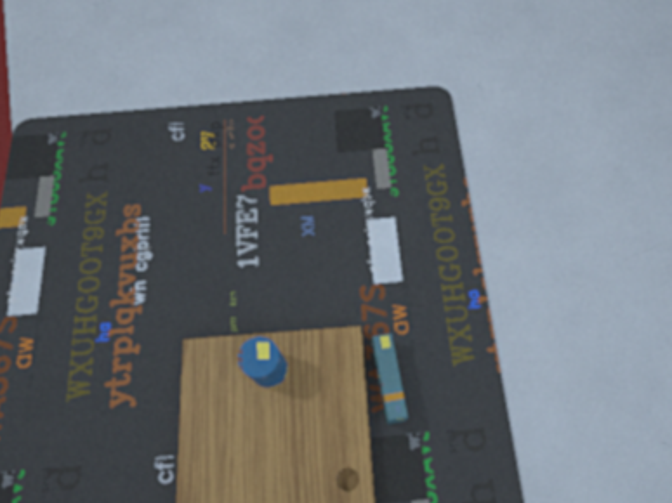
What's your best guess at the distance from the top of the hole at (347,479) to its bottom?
0.010 meters.
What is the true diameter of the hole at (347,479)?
0.014 meters.
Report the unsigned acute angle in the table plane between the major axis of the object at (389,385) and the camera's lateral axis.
81°.
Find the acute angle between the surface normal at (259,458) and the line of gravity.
0°.
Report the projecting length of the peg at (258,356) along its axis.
0.035 meters.
